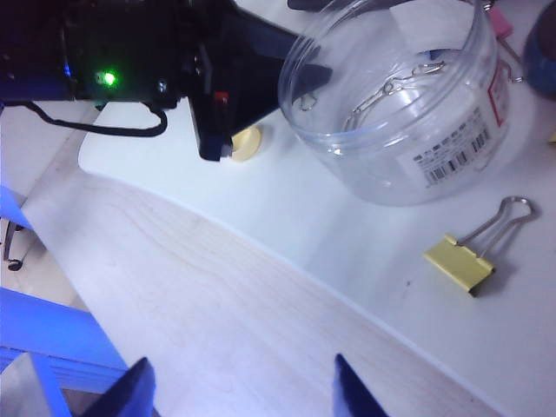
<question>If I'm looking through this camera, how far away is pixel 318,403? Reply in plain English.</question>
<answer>The estimated depth of pixel 318,403 from the camera is 25.1 centimetres.</answer>
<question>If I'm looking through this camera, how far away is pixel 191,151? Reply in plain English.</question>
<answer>The estimated depth of pixel 191,151 from the camera is 35.7 centimetres.</answer>
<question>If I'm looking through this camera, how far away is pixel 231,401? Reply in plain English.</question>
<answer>The estimated depth of pixel 231,401 from the camera is 28.8 centimetres.</answer>
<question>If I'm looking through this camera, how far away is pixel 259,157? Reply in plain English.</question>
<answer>The estimated depth of pixel 259,157 from the camera is 29.9 centimetres.</answer>
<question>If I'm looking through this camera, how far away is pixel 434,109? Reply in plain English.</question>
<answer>The estimated depth of pixel 434,109 from the camera is 15.5 centimetres.</answer>
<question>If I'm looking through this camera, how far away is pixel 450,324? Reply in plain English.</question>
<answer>The estimated depth of pixel 450,324 from the camera is 17.4 centimetres.</answer>
